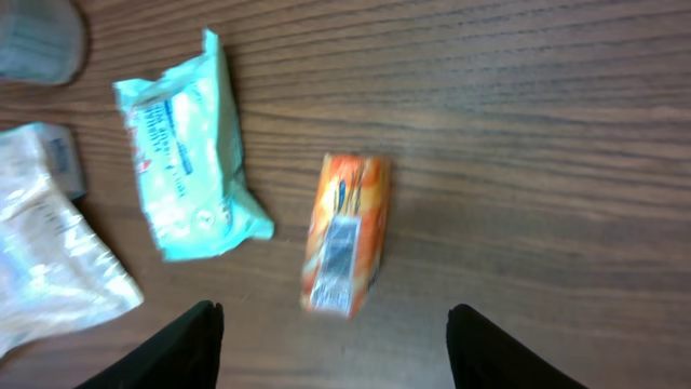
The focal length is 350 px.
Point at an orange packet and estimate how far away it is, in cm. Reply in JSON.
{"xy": [351, 203], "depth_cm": 15.3}
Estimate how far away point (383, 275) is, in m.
0.205
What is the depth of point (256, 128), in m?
0.219
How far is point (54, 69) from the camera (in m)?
0.233
